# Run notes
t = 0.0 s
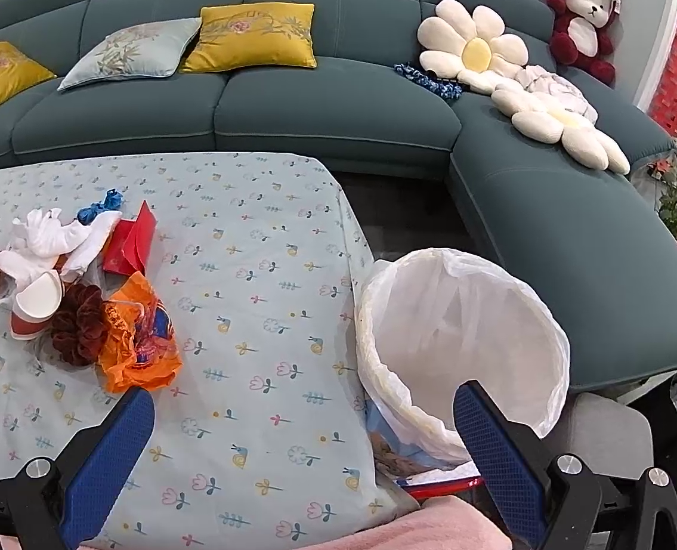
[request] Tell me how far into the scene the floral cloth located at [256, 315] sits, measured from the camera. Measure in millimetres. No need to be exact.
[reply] It's about 381 mm away.
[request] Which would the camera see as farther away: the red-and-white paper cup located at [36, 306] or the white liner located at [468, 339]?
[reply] Looks like the white liner.
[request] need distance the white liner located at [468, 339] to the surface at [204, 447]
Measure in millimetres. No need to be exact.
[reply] ~379 mm
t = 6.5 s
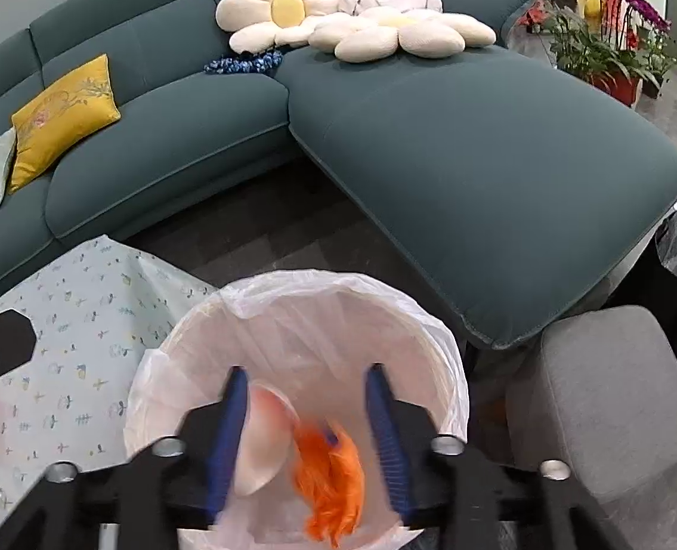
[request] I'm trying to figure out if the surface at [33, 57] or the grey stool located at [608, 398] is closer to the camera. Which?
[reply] Going with the grey stool located at [608, 398].
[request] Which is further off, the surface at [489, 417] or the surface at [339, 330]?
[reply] The surface at [489, 417] is more distant.
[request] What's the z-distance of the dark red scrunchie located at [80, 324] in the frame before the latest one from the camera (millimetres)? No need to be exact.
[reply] 294 mm.
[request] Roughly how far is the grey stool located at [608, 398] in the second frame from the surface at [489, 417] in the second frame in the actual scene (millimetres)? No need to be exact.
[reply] Around 304 mm.
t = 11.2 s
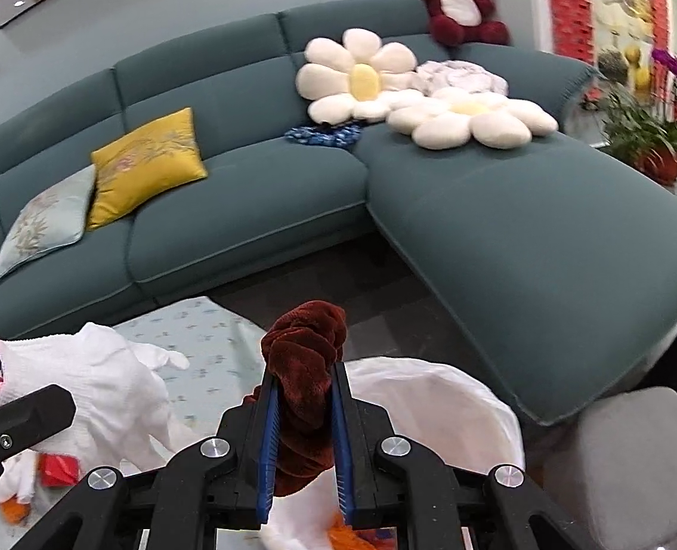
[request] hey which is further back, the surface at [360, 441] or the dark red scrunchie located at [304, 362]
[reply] The dark red scrunchie located at [304, 362] is farther.
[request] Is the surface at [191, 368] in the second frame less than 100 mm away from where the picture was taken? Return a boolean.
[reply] False
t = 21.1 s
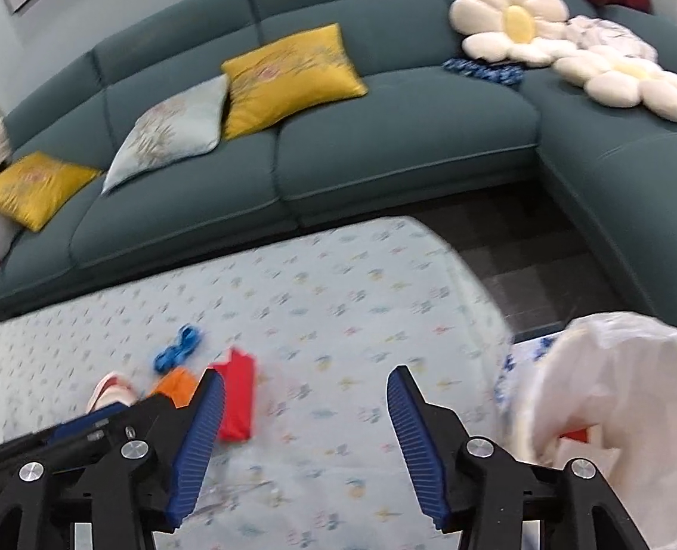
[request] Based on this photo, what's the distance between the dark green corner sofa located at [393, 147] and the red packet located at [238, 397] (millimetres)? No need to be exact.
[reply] About 687 mm, straight-line.
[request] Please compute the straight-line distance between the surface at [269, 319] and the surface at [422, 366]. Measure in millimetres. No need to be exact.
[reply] Estimated: 194 mm.
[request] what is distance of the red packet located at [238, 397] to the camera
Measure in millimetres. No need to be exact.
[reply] 345 mm, roughly.
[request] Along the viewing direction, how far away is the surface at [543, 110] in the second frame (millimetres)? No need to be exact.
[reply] The surface at [543, 110] in the second frame sits about 588 mm away.
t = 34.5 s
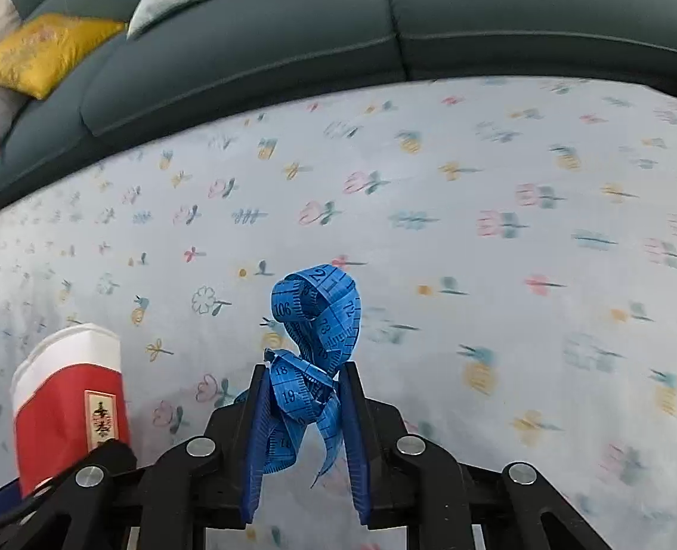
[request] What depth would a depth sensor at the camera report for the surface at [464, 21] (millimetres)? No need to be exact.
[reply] About 463 mm.
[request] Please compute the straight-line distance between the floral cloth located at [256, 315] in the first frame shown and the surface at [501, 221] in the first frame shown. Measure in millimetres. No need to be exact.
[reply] Roughly 606 mm in a straight line.
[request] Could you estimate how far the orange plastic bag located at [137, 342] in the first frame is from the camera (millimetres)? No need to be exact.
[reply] About 323 mm from the camera.
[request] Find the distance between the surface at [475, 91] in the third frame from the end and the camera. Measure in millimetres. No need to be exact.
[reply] 1187 mm.
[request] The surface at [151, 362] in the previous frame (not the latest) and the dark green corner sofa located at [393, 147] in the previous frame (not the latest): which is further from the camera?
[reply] The dark green corner sofa located at [393, 147] in the previous frame (not the latest).
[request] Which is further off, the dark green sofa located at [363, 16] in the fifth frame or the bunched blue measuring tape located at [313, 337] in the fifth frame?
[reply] I think the dark green sofa.
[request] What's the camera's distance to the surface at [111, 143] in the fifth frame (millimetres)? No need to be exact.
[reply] It's about 702 mm away.
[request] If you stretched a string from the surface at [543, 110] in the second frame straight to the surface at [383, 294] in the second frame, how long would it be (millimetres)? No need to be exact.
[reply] Best guess: 574 mm.
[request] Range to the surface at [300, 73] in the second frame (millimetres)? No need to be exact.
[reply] Approximately 871 mm.
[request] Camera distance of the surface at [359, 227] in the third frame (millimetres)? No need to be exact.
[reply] Approximately 1067 mm.
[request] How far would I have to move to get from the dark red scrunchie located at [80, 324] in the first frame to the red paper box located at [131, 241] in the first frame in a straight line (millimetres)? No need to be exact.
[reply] 113 mm or so.
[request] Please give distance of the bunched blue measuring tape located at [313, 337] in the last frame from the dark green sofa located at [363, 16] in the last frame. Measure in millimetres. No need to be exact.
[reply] Roughly 588 mm.
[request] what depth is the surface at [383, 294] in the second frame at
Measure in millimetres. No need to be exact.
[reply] Close to 297 mm.
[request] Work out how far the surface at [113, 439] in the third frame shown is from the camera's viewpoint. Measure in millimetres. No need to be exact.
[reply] The camera is 136 mm from the surface at [113, 439] in the third frame shown.
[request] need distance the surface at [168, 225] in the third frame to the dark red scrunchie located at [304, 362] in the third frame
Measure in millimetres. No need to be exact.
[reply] Best guess: 934 mm.
